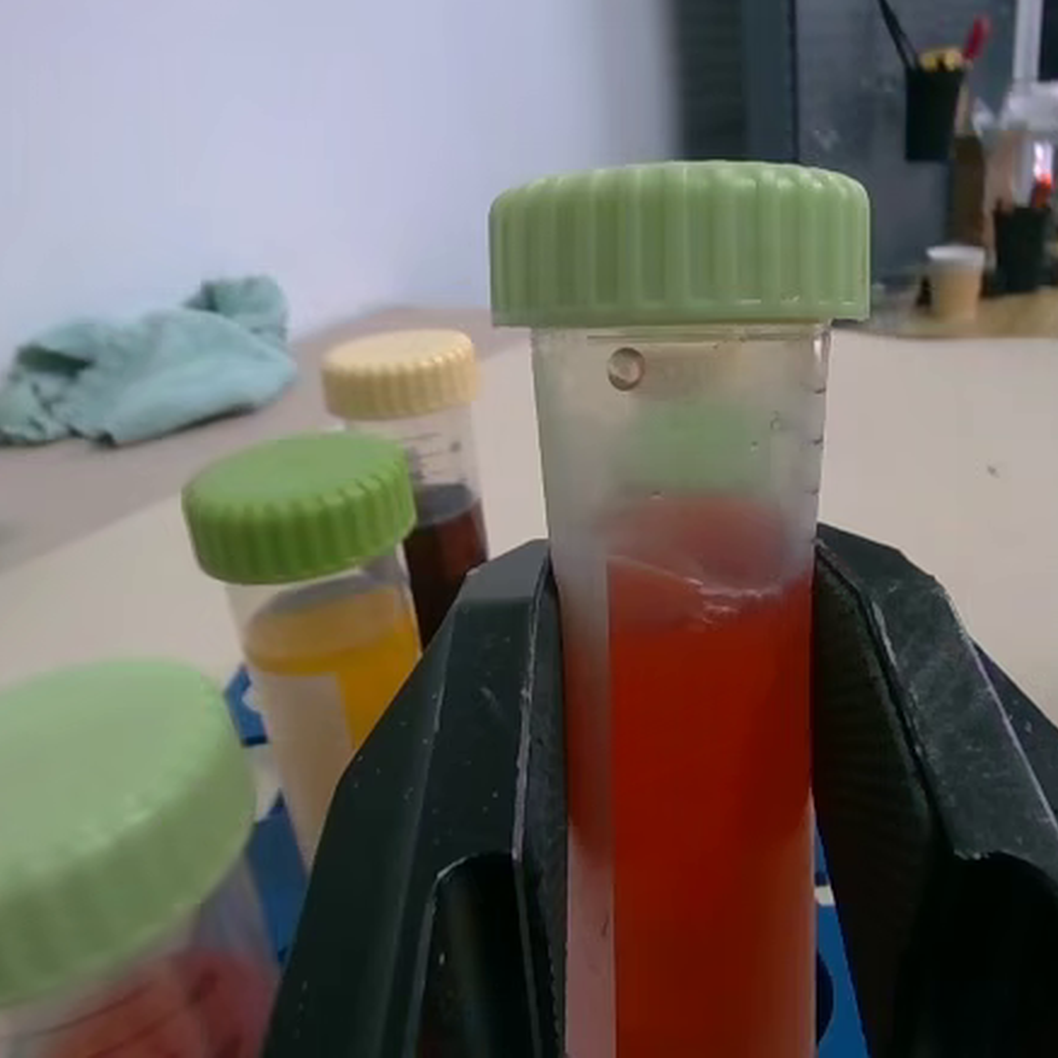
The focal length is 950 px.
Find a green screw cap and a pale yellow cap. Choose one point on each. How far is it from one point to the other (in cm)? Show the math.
Green screw cap: pixel (315, 503), depth ~ 13.7 cm
Pale yellow cap: pixel (411, 370), depth ~ 20.0 cm
Offset in the image plane ~ 2.6 cm
Depth offset = 20.0 - 13.7 = 6.3 cm
Straight-line distance = sqrt(offset in the image plane**2 + depth offset**2) = sqrt(2.6**2 + 6.3**2) = 6.8 cm
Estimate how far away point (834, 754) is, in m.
0.079
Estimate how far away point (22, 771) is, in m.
0.084
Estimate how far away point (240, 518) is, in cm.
13.6
